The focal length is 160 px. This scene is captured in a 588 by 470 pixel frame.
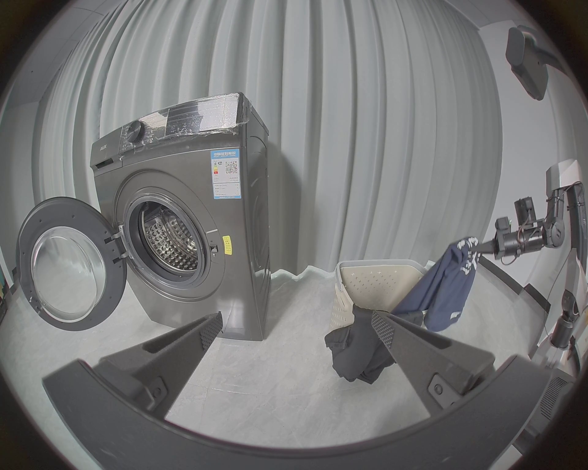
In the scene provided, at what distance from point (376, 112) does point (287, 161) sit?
22.52 inches

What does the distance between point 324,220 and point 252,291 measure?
638 millimetres

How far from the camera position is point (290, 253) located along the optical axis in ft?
3.31

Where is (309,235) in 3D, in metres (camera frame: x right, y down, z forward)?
(0.098, 0.009, 0.968)

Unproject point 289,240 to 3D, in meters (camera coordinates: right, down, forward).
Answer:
(-0.028, 0.041, 0.979)

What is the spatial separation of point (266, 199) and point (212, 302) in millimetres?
479

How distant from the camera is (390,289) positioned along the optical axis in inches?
25.72

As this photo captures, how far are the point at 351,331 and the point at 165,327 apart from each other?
0.86 metres

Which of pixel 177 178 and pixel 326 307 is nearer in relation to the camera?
pixel 177 178

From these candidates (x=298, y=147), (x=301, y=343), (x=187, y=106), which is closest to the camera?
(x=187, y=106)

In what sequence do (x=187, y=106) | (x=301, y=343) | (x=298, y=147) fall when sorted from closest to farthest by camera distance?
(x=187, y=106)
(x=301, y=343)
(x=298, y=147)

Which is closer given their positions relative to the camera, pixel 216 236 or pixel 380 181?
pixel 216 236

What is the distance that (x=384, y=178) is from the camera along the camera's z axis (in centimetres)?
81.9

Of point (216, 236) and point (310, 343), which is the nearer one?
point (216, 236)

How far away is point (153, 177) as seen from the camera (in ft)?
1.10

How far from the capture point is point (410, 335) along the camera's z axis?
0.186 feet

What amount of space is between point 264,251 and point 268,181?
1.231 ft

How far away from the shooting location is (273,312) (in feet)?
2.59

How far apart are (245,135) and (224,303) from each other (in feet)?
1.72

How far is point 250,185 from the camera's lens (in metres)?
0.40

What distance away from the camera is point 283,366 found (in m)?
0.53

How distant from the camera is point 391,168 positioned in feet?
2.61

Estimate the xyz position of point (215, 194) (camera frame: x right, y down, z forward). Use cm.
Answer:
(-18.7, -9.5, 35.2)
